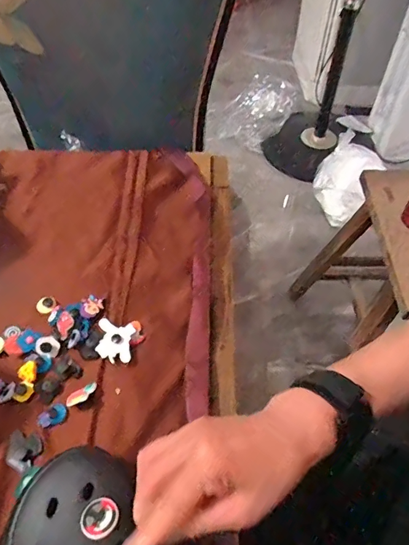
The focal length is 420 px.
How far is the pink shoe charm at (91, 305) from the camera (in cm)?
47.1
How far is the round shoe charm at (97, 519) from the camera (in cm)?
29.3
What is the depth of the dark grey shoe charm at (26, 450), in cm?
38.1
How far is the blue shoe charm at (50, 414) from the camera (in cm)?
40.0
